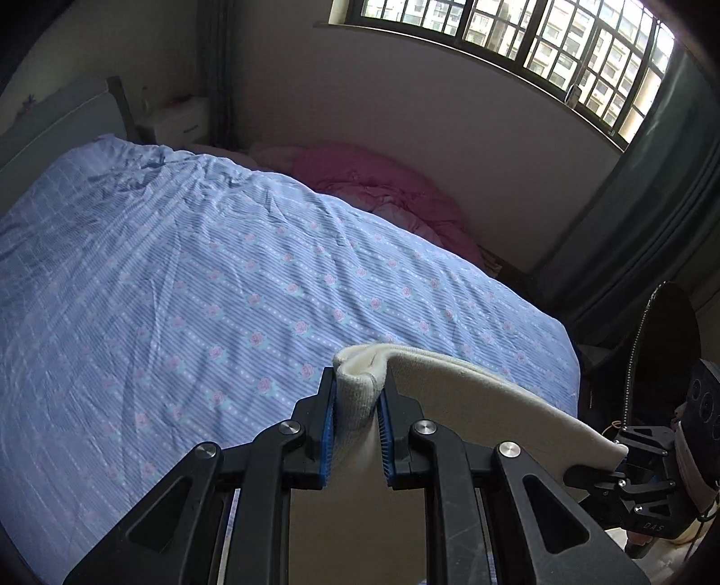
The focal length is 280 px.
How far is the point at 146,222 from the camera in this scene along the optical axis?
460 millimetres

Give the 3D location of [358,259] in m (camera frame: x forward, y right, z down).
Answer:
(0.502, 0.004, -0.083)

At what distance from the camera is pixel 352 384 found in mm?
101

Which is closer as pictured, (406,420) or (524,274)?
(406,420)

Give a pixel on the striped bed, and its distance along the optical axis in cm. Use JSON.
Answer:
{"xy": [225, 270], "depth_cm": 42.7}

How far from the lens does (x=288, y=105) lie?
1.152 m

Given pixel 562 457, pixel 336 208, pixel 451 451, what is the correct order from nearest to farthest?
1. pixel 451 451
2. pixel 562 457
3. pixel 336 208

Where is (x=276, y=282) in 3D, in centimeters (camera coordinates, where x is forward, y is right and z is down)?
(43.2, -12.8, -3.6)

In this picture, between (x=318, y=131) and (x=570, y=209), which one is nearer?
(x=570, y=209)

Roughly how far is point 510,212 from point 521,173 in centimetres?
21.0

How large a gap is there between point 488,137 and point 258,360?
1.168 meters

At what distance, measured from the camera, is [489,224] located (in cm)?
119.7

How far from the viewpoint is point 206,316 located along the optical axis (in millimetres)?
378

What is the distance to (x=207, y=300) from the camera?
39.2 cm

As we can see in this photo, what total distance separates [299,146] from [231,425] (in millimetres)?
1456

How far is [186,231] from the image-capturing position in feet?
1.509

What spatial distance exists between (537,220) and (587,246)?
0.280 metres

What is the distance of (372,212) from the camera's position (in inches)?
42.90
